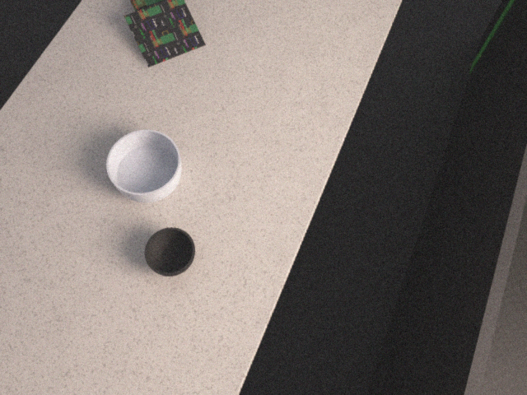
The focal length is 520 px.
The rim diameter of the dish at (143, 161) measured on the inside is 13.2 cm.
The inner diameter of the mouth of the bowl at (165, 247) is 8.1 cm.
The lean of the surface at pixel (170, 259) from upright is 90 degrees.
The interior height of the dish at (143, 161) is 4.7 cm.
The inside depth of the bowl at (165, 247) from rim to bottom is 3.7 cm.
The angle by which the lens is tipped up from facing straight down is 24 degrees.
